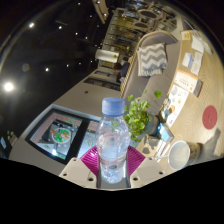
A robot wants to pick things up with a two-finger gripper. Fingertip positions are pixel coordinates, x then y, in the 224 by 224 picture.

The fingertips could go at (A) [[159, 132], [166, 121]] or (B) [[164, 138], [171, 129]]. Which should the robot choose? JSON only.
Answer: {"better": "B", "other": "off_balance"}

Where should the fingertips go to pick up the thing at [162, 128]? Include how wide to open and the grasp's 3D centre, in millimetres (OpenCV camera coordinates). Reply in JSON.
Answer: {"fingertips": [[164, 142], [173, 130]], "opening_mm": 84, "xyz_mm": [288, 130, 360]}

